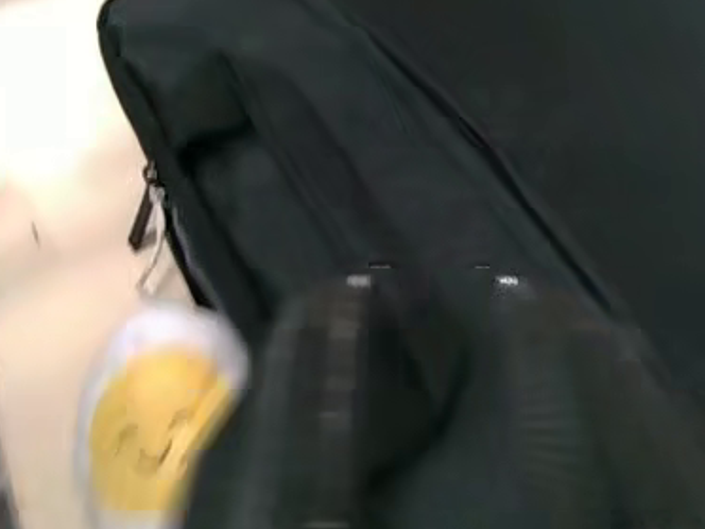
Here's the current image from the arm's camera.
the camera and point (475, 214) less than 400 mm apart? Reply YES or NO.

YES

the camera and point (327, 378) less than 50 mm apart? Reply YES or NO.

NO

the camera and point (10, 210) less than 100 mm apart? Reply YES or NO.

NO

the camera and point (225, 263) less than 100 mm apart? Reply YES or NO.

NO

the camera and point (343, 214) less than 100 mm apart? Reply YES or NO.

NO

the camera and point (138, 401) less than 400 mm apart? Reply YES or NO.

YES

